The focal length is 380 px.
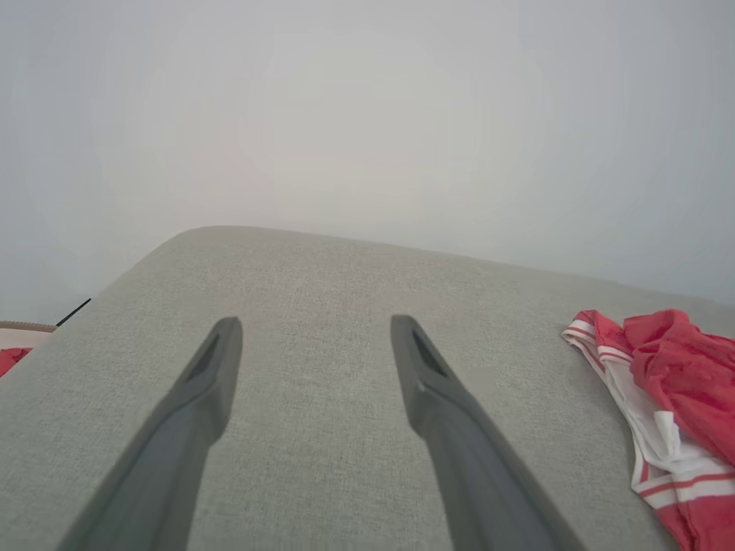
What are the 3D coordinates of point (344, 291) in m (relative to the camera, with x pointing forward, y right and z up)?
(0.403, -0.025, -0.017)

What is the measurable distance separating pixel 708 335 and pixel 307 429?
283 mm

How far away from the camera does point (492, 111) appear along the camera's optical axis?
63.0cm

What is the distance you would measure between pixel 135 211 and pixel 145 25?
1.113 feet

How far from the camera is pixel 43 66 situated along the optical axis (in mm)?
601

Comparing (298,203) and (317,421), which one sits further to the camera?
(298,203)

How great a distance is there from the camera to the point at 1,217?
593 millimetres

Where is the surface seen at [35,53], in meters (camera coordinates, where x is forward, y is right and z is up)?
(0.588, -0.583, 0.398)

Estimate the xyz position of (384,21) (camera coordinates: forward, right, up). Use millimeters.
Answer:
(562, 24, 373)

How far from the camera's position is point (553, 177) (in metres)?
0.677

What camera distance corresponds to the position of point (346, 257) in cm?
48.2

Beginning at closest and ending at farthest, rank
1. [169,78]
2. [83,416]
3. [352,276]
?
[83,416], [352,276], [169,78]

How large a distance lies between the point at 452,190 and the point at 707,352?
0.480 m

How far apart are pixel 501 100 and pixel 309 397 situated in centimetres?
56.2

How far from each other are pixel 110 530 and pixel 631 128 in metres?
0.791

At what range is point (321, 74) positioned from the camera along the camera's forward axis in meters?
0.606

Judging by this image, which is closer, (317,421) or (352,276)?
(317,421)

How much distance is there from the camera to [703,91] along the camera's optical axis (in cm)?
60.6

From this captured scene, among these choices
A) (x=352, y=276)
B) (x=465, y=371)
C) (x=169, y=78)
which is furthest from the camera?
(x=169, y=78)

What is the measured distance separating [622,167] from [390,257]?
1.488 ft

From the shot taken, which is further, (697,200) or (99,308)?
(697,200)

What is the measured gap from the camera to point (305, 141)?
0.657m

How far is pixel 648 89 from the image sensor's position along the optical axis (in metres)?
0.607
